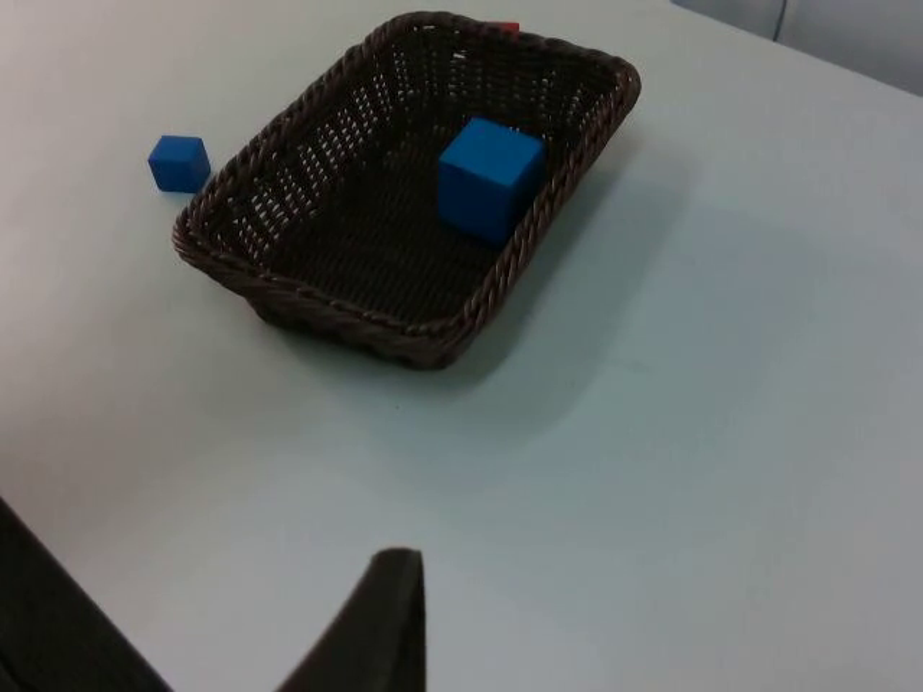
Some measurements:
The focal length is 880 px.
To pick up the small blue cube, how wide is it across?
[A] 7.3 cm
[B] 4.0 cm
B
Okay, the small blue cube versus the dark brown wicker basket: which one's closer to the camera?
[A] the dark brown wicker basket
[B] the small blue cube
A
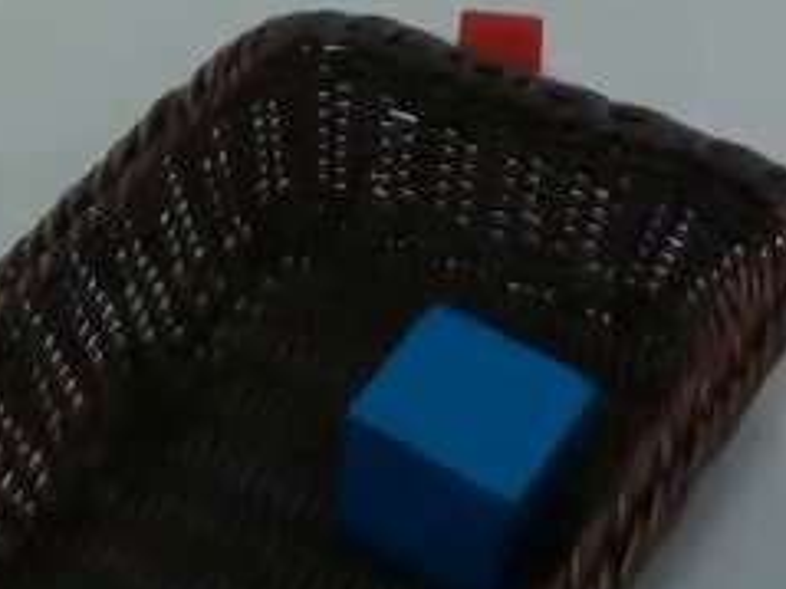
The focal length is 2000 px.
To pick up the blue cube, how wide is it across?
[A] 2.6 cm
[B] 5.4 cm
B
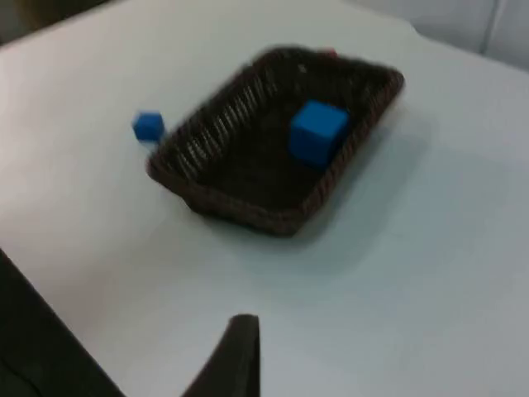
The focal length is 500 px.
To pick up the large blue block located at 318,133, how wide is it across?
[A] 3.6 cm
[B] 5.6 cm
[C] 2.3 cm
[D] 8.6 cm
B
